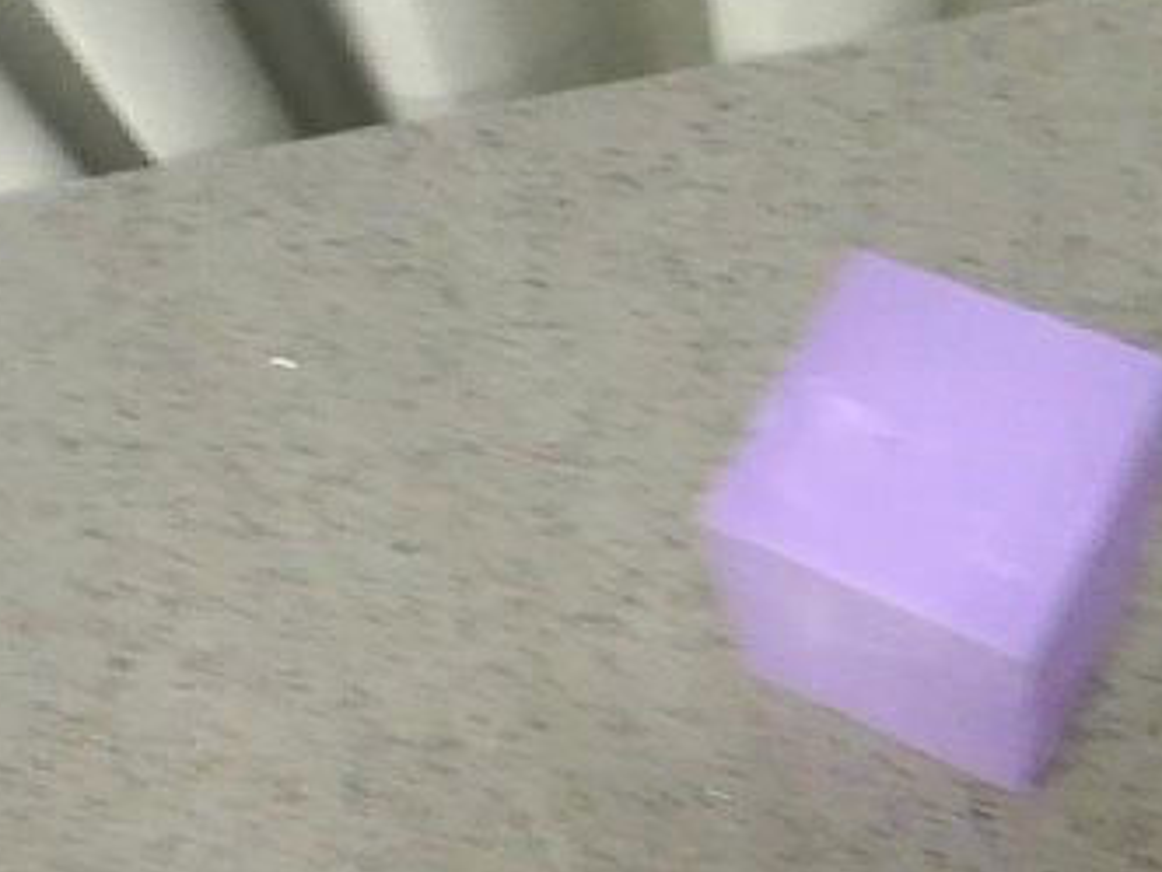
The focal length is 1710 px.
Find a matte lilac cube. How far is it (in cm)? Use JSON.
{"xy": [932, 502], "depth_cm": 27.4}
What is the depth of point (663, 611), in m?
0.339
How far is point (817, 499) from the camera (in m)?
0.276
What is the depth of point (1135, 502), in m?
0.290
